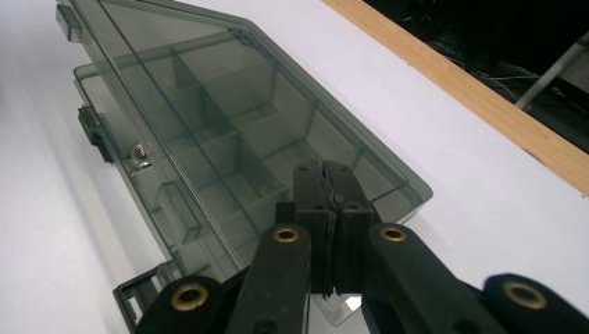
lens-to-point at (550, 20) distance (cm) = 139.9
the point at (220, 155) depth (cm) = 18.6
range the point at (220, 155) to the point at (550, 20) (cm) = 186.3
